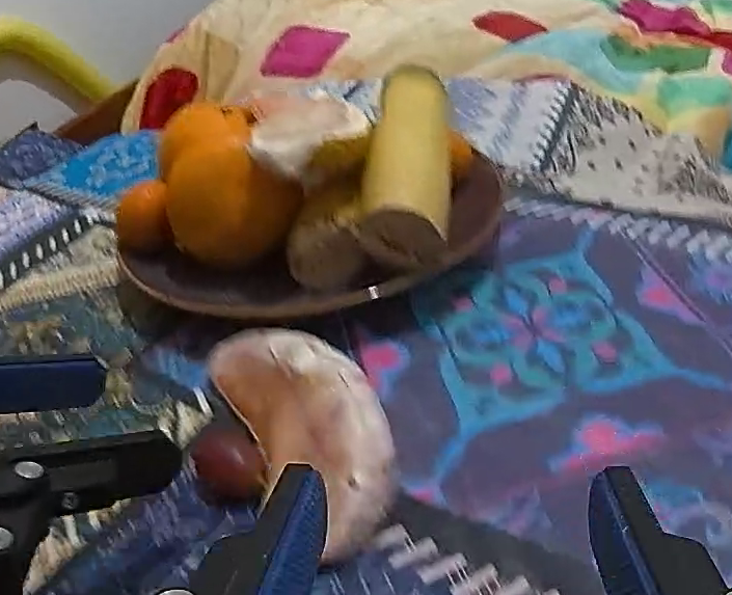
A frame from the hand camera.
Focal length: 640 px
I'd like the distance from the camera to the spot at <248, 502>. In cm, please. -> 19.8
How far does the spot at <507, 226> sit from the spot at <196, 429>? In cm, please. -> 18.0
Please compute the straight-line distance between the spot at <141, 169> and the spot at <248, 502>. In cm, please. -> 28.9
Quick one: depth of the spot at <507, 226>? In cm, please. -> 31.5
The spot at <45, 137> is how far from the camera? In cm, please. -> 70.5
